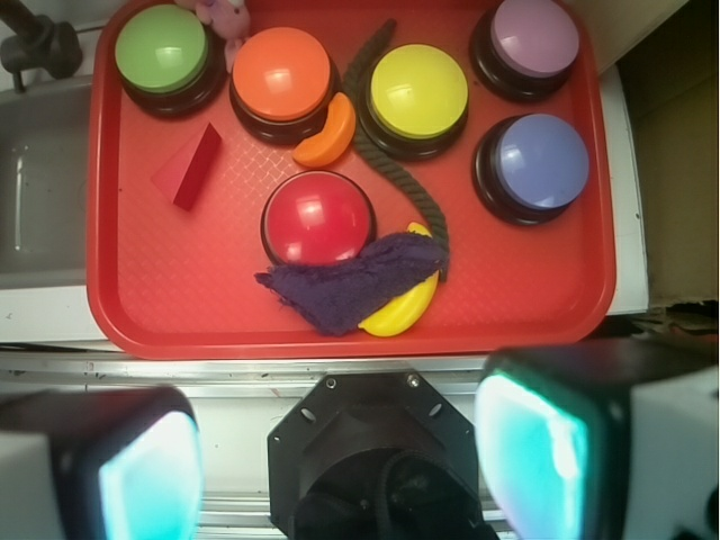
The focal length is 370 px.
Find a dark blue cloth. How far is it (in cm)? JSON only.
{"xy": [350, 281], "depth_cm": 24.5}
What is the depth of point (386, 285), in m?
0.251
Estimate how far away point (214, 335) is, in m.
0.283
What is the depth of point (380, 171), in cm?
28.5
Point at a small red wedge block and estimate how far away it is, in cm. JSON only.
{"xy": [189, 168], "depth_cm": 26.5}
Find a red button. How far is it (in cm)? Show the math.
Location: (317, 217)
Opposite edges: (263, 217), (372, 217)
Span in the image = 372 - 263 = 109 px
True span ≈ 7.7 cm
Distance from the camera = focal length × true span / span in the image = 370 × 7.7 / 109 = 26.1 cm
